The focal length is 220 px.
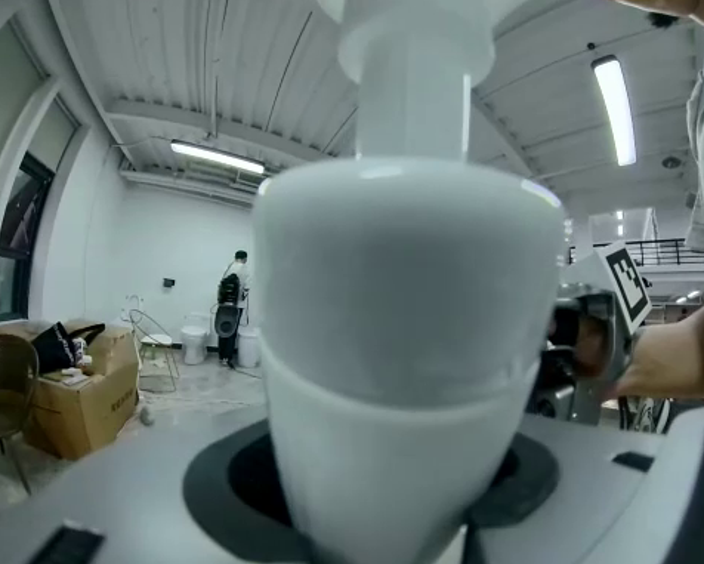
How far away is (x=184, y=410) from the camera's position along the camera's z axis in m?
1.520

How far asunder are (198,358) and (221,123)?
9.839 ft

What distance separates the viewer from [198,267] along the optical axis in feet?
10.912

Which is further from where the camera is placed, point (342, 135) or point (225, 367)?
point (225, 367)

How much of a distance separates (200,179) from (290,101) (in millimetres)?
2090

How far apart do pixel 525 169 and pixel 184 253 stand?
486.6 cm

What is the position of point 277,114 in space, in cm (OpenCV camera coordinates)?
(-82.1, -179.4, 204.6)

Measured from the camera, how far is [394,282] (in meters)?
0.054

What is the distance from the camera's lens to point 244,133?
7.125 ft

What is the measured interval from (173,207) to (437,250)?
4467mm

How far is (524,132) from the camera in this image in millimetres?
1621

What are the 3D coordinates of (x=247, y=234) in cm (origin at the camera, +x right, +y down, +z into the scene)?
(-182.9, -83.5, 372.1)

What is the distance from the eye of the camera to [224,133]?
2.066 meters

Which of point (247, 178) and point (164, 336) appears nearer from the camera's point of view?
point (164, 336)

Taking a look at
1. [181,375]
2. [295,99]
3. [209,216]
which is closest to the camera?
[295,99]

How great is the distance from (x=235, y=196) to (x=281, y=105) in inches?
69.04

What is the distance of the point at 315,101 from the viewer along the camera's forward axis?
184.9 cm

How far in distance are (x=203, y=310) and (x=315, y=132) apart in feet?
10.306

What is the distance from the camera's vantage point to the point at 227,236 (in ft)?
11.676

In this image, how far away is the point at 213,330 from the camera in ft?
10.876

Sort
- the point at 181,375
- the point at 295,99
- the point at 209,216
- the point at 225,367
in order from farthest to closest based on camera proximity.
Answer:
1. the point at 209,216
2. the point at 225,367
3. the point at 181,375
4. the point at 295,99

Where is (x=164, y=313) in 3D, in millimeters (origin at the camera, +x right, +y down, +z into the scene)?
(-3023, 469, 3027)
